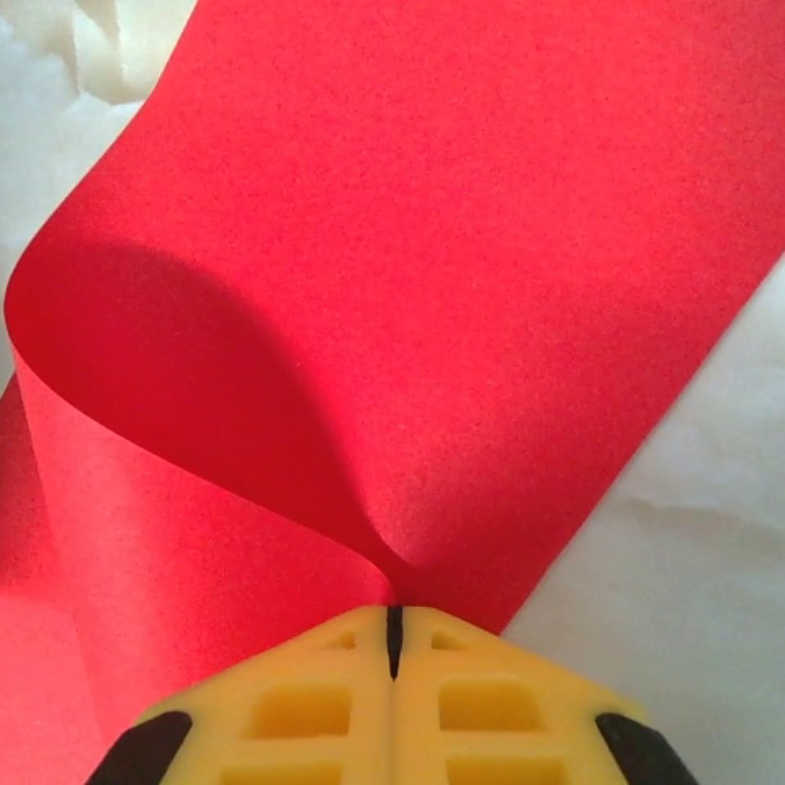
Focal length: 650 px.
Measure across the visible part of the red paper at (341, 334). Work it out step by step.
Actual size ≈ 9.5 cm
Edge pixels: (103, 158), (585, 515)
Size in the image = √((585 − 103)² + (515 − 158)²) = 600 px
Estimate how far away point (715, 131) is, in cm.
8.2
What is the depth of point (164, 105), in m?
0.104
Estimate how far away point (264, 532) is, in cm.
9.8
